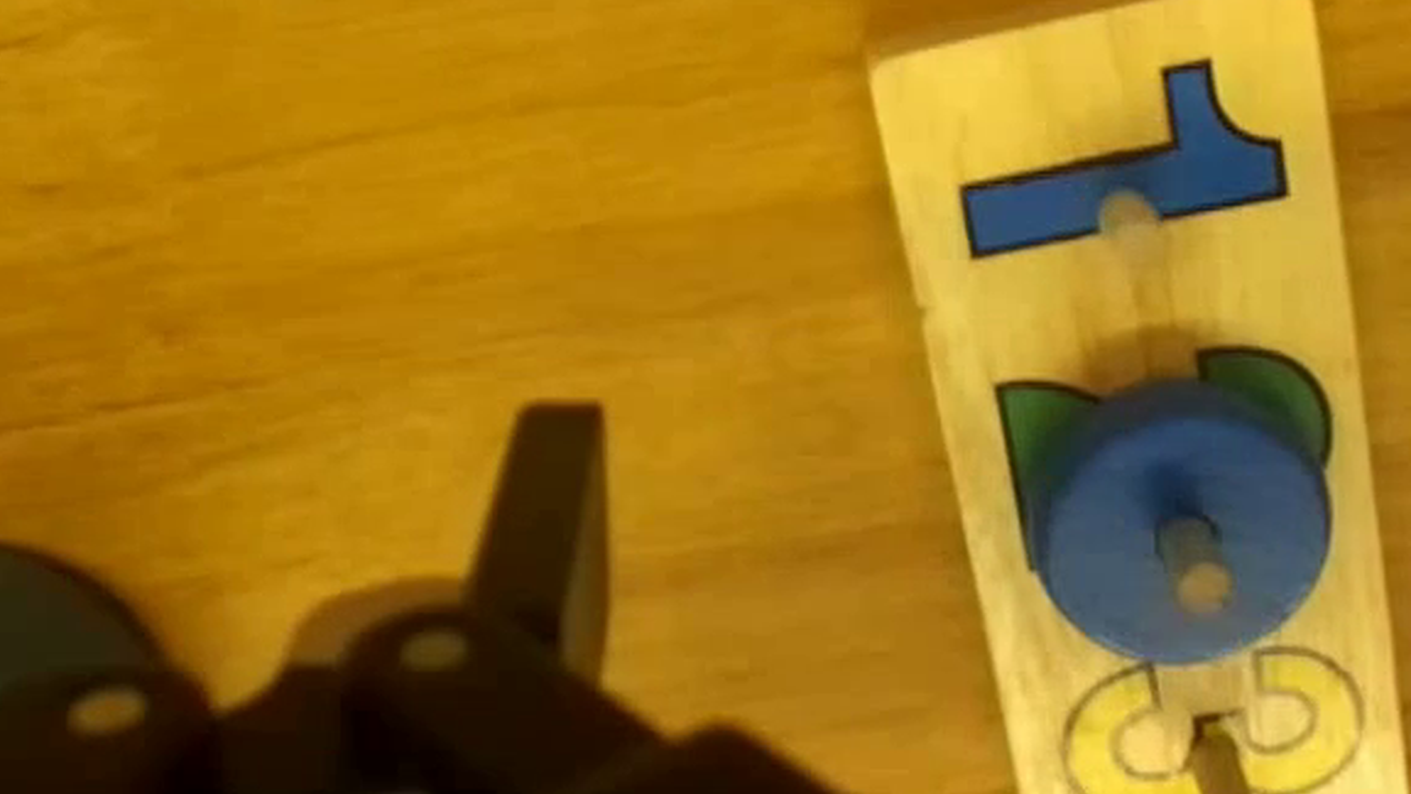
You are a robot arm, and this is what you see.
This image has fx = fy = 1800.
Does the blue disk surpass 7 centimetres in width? no
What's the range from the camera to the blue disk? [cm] The blue disk appears at a camera distance of 21.9 centimetres.
